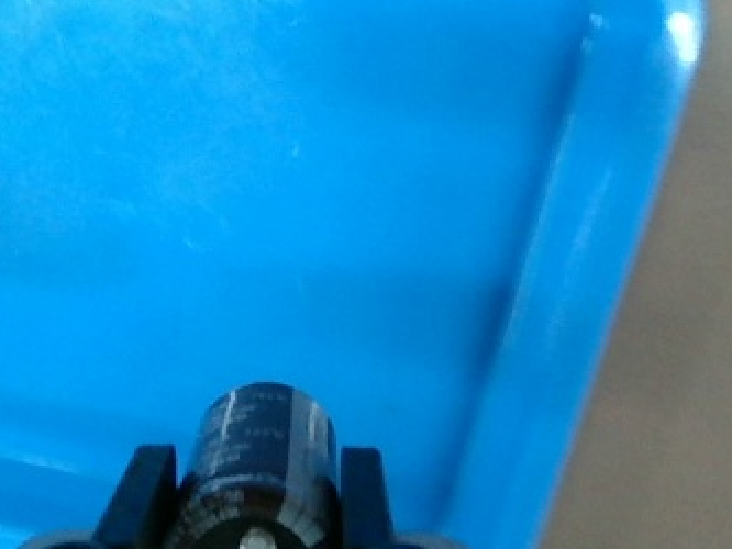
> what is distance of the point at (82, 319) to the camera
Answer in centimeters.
Approx. 30.9 cm
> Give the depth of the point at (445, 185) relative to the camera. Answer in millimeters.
Approx. 297 mm
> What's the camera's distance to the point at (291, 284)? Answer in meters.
Approx. 0.308 m
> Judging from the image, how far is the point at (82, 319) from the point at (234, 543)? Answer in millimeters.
Approx. 196 mm
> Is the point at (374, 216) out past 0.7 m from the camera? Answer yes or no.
No
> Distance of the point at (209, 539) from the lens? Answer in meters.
Approx. 0.133 m
